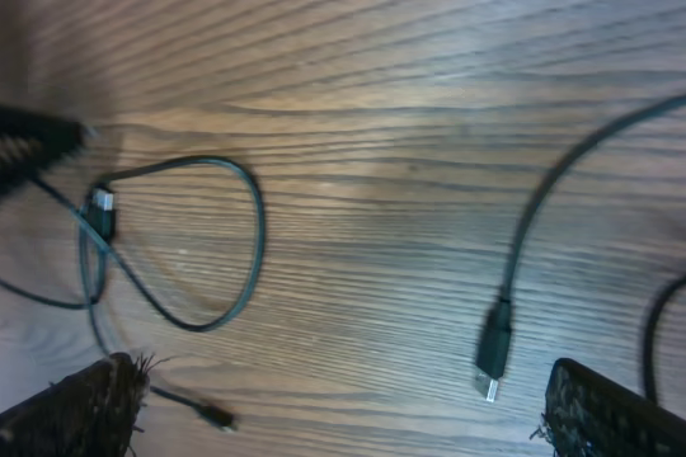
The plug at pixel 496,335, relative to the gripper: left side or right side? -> right
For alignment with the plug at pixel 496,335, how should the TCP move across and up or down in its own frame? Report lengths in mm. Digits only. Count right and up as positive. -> (66, -51)
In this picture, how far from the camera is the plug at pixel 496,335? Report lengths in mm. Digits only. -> 185
